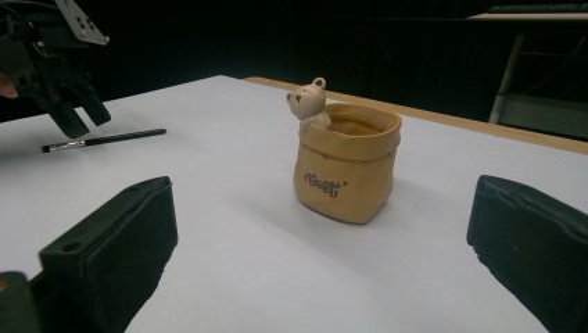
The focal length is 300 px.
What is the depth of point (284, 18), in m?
1.499
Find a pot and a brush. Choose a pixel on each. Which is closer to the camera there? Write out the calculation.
Pot: pixel (347, 165), depth: about 21.7 cm
Brush: pixel (103, 139), depth: about 40.2 cm
Compare the depths: 21.7 < 40.2
Closer to the camera: pot
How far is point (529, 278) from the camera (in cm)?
6.9
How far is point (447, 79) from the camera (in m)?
1.757
